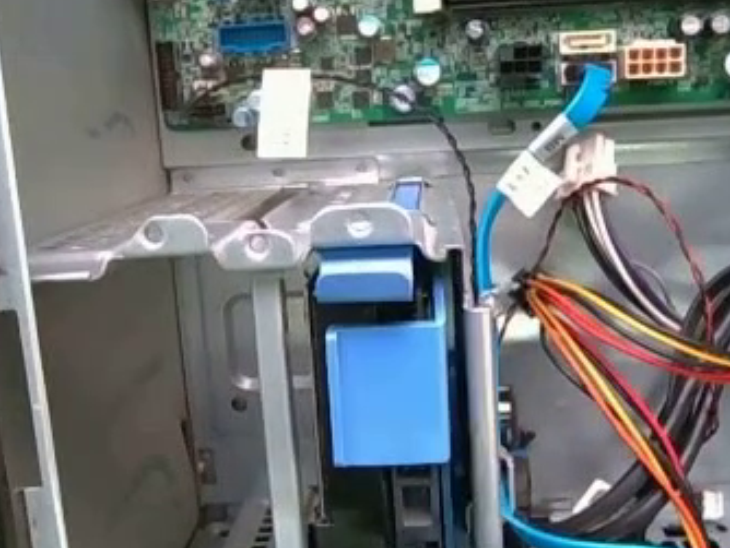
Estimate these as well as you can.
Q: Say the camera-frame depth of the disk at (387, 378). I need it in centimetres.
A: Approx. 15.4 centimetres
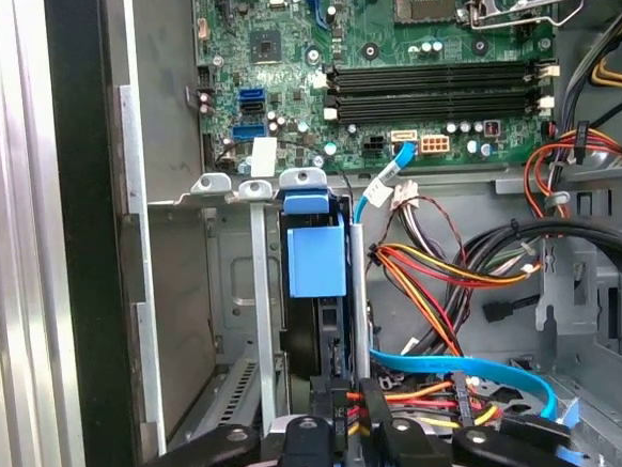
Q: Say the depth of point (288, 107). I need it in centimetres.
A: Approx. 29.3 centimetres
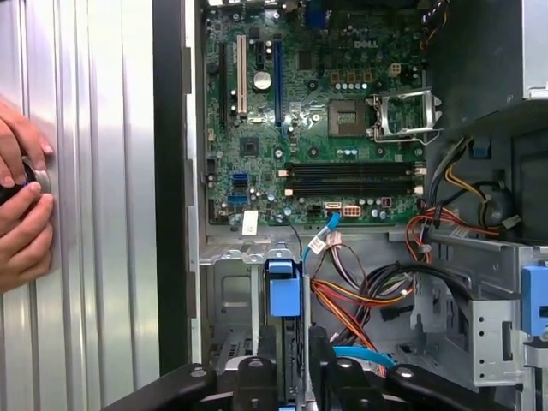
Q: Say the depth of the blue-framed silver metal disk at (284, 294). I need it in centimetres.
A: Approx. 24.1 centimetres
